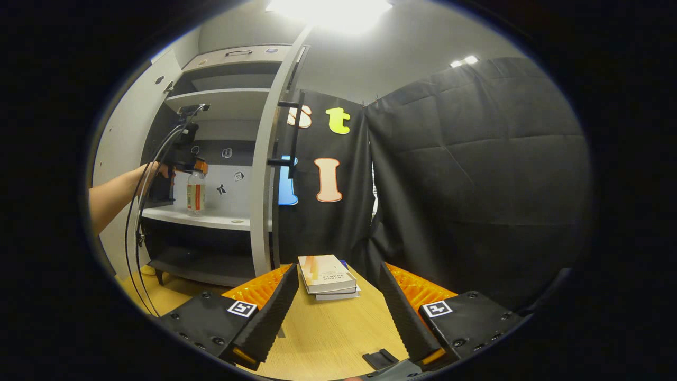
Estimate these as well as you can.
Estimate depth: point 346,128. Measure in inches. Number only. 43.7
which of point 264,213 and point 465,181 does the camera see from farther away point 465,181
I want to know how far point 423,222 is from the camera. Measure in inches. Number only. 30.3
